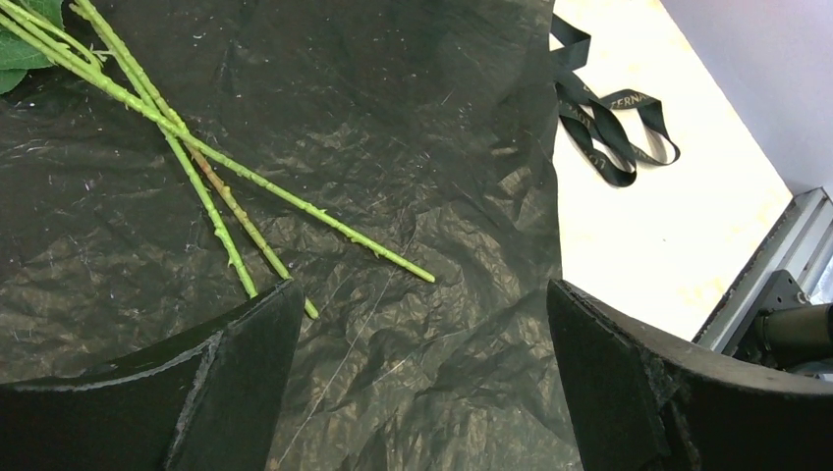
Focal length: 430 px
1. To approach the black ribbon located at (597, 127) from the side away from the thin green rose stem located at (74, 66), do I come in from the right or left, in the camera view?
Right.
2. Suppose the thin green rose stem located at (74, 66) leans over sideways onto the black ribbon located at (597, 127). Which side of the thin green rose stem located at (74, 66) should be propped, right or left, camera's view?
Right.
